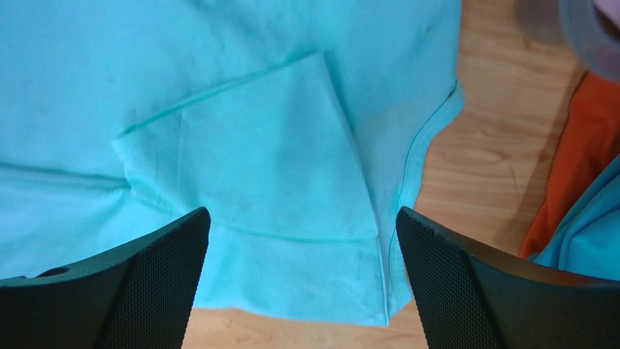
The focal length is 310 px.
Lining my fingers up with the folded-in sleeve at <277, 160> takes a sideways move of 2.1 centimeters left.
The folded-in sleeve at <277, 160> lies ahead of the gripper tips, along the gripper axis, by 7.4 centimeters.
